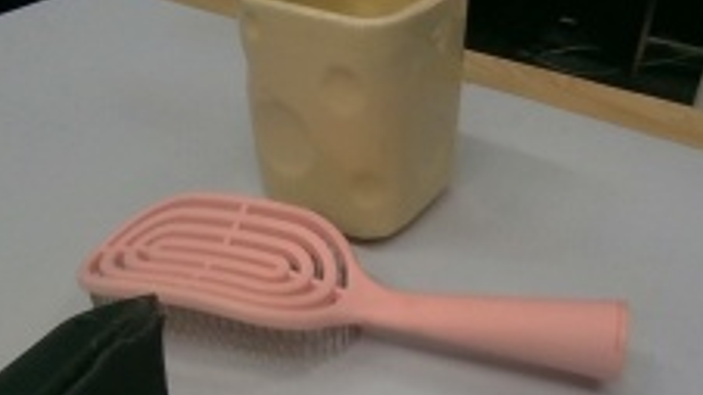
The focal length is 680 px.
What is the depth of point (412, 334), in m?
0.266
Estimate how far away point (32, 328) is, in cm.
29.0
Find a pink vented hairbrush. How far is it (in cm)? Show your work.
Position in the image: (237, 256)
Edge pixels: (114, 236), (626, 328)
Size in the image = √((626 − 114)² + (328 − 236)²) = 520 px
Actual size ≈ 21.3 cm
Depth = focal length × actual size ÷ size in the image = 680 × 21.3 ÷ 520 = 27.9 cm
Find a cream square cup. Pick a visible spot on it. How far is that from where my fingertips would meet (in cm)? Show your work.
Where the fingertips would meet: pixel (437, 334), depth ≈ 11.2 cm
Cream square cup: pixel (337, 104), depth ≈ 28.1 cm
Ahead = object depth − fingertip depth = 28.1 − 11.2 = 16.9 cm
Right of the fingertips ≈ -2.8 cm
Down from the fingertips ≈ -8.6 cm
Distance = √(ahead² + right² + down²) = √(16.9² + (-2.8)² + (-8.6)²) = 19.2 cm
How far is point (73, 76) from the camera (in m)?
0.481
